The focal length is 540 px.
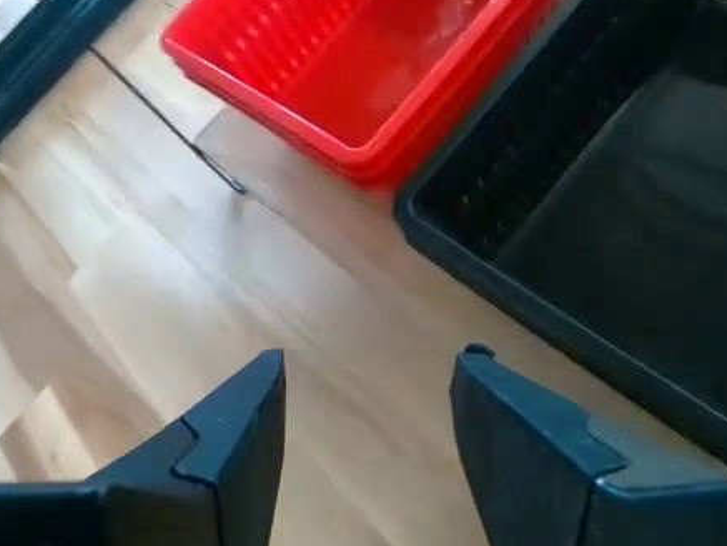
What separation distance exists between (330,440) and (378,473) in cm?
2.6

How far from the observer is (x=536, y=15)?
0.206 metres

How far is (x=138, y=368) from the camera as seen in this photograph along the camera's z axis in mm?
288

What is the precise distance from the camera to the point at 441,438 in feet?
0.749

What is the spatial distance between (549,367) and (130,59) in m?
0.373

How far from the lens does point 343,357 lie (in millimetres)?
256

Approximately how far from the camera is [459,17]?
281 mm

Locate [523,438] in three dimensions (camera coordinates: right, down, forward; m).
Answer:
(0.022, 0.023, 0.078)

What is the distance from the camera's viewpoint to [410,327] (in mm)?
252

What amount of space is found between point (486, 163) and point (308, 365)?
12.3cm

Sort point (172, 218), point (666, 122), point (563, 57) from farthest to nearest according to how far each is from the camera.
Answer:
point (172, 218) > point (666, 122) > point (563, 57)

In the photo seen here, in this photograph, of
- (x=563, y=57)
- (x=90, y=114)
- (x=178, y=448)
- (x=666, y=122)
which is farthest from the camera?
(x=90, y=114)

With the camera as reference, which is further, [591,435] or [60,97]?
[60,97]

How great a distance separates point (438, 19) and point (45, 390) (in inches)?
11.88

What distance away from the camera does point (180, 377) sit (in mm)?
278

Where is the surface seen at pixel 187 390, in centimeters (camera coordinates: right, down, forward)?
(-9.2, 6.1, 27.4)

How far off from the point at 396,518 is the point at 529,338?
9.2cm

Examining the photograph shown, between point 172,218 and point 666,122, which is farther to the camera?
point 172,218

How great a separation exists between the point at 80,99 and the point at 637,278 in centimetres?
40.2

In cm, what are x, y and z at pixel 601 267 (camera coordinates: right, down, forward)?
(9.8, -0.2, 23.4)

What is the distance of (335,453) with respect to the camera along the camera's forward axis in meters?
0.238

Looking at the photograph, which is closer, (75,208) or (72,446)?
(72,446)

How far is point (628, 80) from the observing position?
25.3cm
